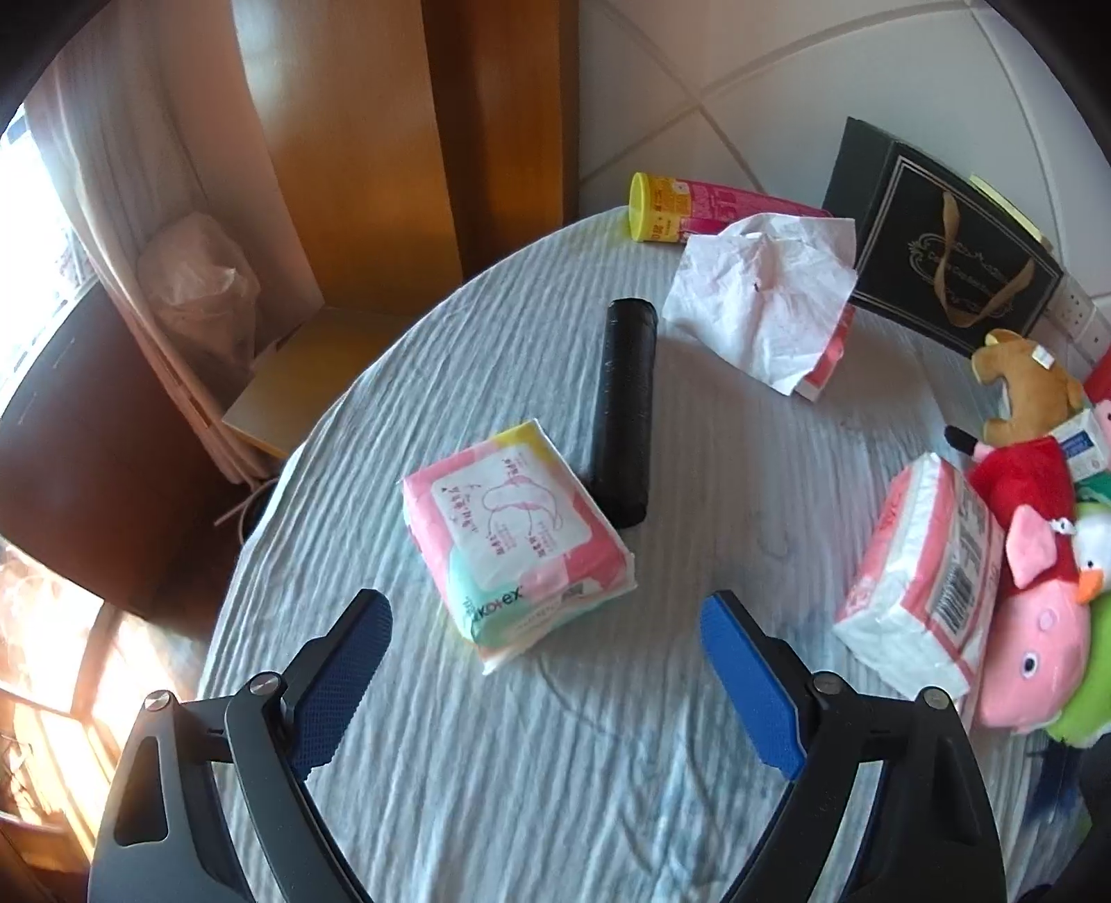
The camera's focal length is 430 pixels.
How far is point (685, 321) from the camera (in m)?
0.26
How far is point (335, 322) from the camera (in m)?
0.61
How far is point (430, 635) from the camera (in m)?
0.19
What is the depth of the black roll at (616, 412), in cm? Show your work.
True size ≈ 2.9 cm
Endpoints: (595, 411), (651, 414)
Size in pixels = √((651 − 595)² + (414 − 411)²) = 56 px
Depth = focal length × true size ÷ size in pixels = 430 × 2.9 ÷ 56 = 22.3 cm
